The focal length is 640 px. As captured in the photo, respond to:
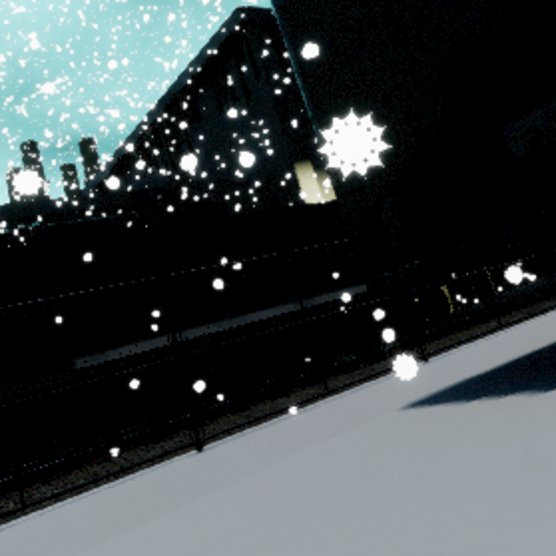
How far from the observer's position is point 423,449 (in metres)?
3.51

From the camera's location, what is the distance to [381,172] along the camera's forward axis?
4.79m

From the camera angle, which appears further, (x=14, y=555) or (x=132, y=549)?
(x=14, y=555)

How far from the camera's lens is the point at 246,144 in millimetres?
30639

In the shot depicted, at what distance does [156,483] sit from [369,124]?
6.12 meters

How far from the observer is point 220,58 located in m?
30.3

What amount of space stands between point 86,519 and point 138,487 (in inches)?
26.0

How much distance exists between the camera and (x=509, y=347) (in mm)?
10617

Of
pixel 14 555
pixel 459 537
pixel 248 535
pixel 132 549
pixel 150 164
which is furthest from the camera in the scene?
pixel 150 164

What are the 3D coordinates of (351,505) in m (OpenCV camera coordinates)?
(0.30, 0.88, 2.89)

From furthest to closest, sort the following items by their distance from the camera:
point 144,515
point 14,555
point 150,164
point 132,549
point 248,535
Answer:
point 150,164, point 144,515, point 14,555, point 132,549, point 248,535

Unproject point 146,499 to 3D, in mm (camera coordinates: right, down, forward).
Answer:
(-1237, 1952, 6551)

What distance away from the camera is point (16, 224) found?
30.3m

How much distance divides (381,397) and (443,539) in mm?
7366

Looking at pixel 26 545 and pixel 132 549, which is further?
pixel 26 545

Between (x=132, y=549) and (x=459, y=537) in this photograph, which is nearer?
(x=459, y=537)

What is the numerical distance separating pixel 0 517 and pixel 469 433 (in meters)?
5.35

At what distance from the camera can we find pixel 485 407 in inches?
160

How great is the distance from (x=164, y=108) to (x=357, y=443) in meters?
32.6

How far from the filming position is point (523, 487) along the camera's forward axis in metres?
2.36

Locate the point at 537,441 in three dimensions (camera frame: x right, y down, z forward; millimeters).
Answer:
(1088, 639, 2914)

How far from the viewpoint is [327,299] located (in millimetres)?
16574

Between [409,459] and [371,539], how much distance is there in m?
1.09
